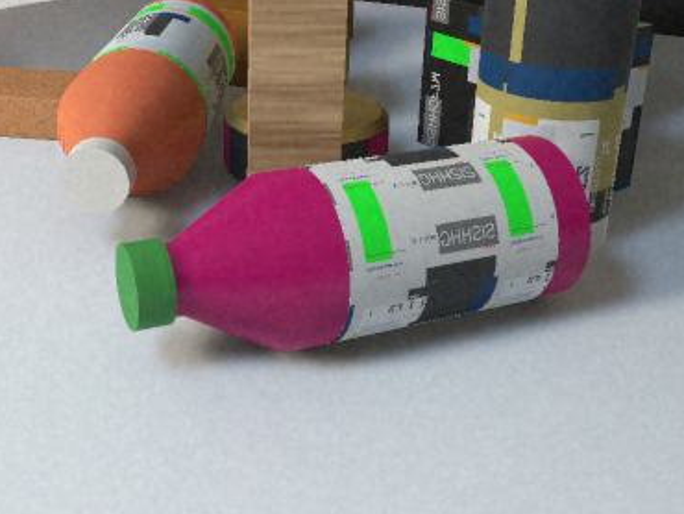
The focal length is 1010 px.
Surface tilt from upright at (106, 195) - 0 degrees
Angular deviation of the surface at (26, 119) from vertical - 0 degrees
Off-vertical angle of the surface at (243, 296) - 2 degrees
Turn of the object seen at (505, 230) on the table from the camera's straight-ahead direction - 62 degrees
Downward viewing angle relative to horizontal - 27 degrees
